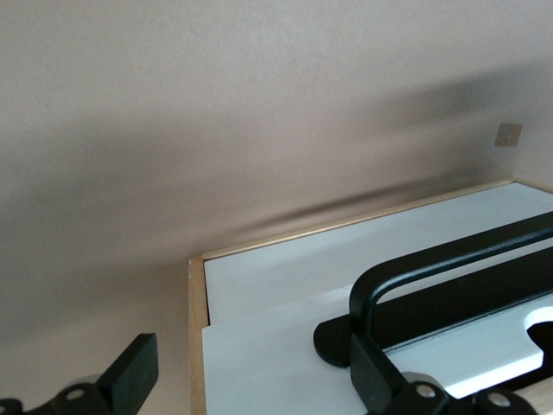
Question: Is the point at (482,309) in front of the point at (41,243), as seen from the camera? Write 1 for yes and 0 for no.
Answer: 1

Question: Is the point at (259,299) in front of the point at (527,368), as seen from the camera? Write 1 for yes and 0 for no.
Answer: 0

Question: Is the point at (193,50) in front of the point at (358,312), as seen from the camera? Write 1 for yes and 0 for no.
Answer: 0

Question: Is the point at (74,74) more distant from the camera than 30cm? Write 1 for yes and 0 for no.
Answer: 0

